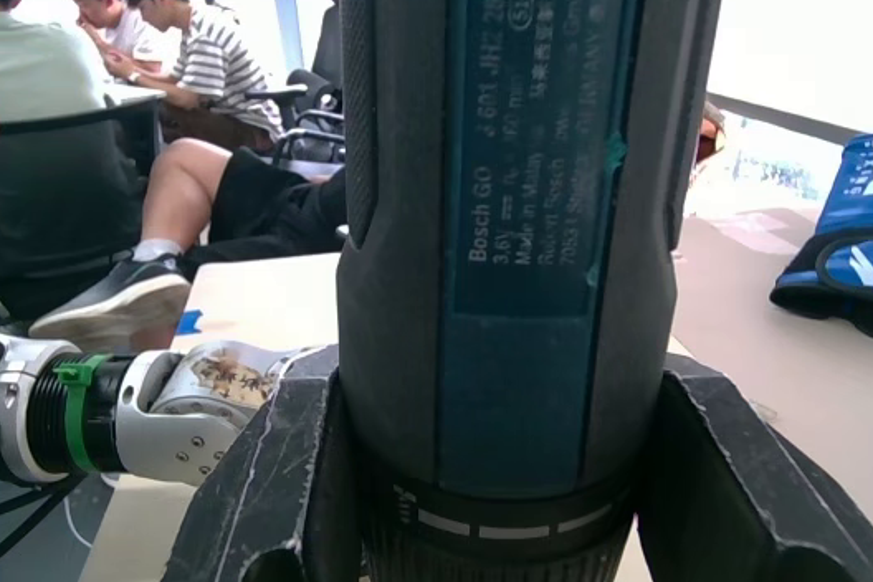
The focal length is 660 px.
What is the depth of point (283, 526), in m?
0.06
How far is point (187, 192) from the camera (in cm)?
133.5
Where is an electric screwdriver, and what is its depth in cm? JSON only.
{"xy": [523, 93], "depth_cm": 5.7}
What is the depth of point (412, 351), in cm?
6.5
